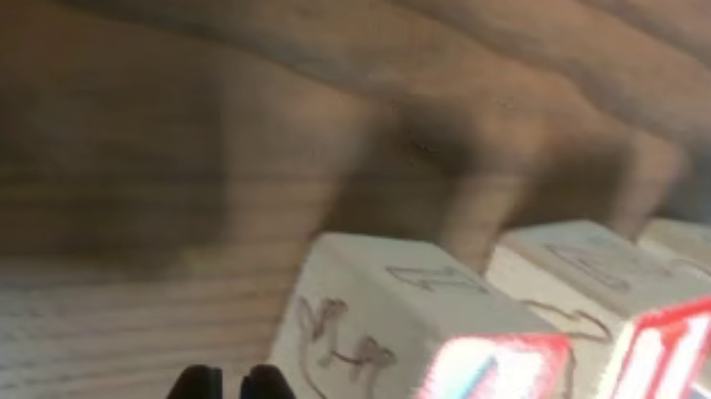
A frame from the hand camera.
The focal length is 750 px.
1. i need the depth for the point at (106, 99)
The camera is 9.1 centimetres from the point at (106, 99).
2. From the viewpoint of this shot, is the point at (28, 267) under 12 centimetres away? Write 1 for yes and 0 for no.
1
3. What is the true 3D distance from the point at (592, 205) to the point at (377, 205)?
approx 6.2 centimetres
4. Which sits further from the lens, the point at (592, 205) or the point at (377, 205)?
The point at (592, 205) is further.
